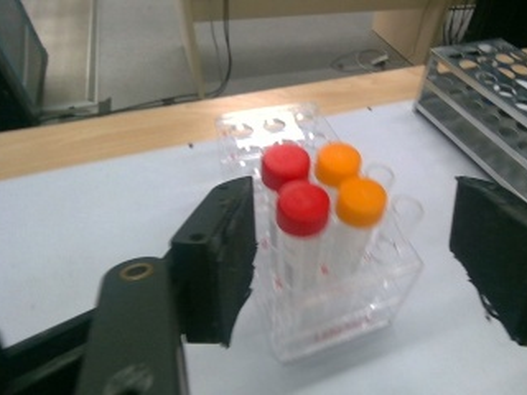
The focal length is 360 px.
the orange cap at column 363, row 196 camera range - 14.7 cm
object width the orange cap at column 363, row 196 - 2.0 cm
